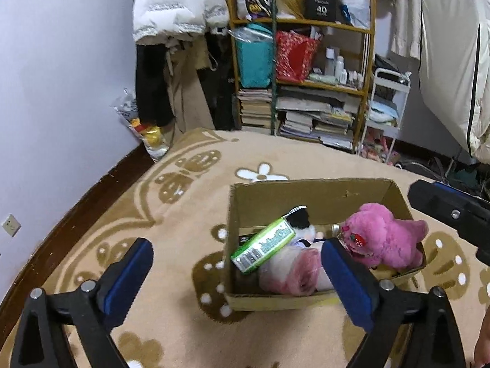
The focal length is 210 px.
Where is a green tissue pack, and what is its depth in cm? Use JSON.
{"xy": [263, 248], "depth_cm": 23.8}
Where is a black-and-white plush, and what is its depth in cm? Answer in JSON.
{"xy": [301, 220], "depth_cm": 28.7}
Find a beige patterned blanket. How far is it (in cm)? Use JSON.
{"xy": [178, 217], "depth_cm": 36.9}
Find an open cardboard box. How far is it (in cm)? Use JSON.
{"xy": [309, 196], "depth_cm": 28.4}
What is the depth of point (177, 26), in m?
0.615
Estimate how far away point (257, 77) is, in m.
0.956
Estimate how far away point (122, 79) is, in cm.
96.8
